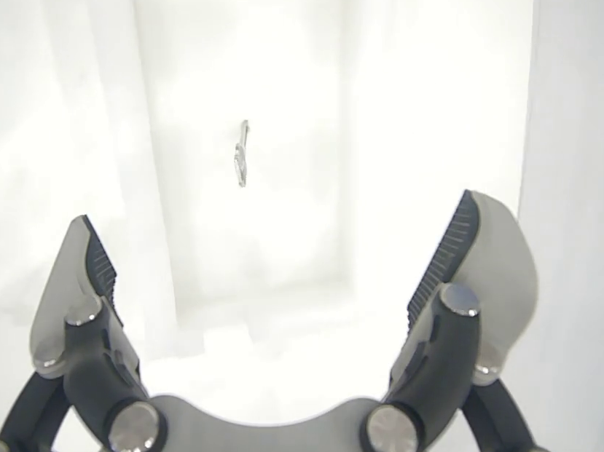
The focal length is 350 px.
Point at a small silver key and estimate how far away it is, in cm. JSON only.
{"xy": [241, 153], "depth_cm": 21.7}
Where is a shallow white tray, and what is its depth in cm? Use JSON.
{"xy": [110, 46], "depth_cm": 19.2}
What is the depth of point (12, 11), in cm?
18.4
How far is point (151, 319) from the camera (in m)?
0.23
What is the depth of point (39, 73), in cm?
19.5
